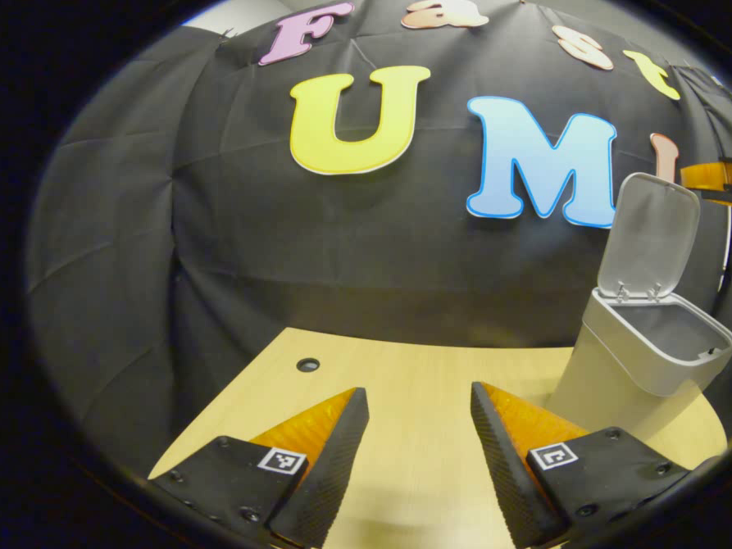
- I'm checking: the point at (427, 249) further than 0.2 m from the camera?
- Yes
- Is the point at (225, 124) more remote from the camera than the wooden desktop located at (415, 399)?
- Yes
- The point at (495, 128) is how far from the camera? In meters, please. Use a full sentence.
- The estimated depth of the point at (495, 128) from the camera is 0.406 m.
- Estimate how far from the lens the point at (529, 385) is. In meters, please. Use a full sentence.
- The range from the camera to the point at (529, 385) is 0.441 m.
- What's the camera's distance to the point at (593, 159)? In meters, please. Use a full sentence.
- Seen from the camera, the point at (593, 159) lies at a depth of 0.342 m.
- Say whether the point at (395, 187) is located less than 0.3 m from the camera that shot this.
- No
